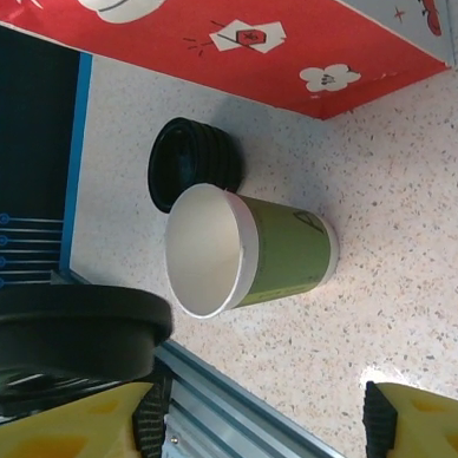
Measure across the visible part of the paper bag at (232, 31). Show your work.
True size: about 24.3 cm
Endpoints: (24, 31), (447, 31)
Apparent size = 447 - 24 = 423 px
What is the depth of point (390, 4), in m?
0.245
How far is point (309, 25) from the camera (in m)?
0.234
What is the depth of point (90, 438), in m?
0.069
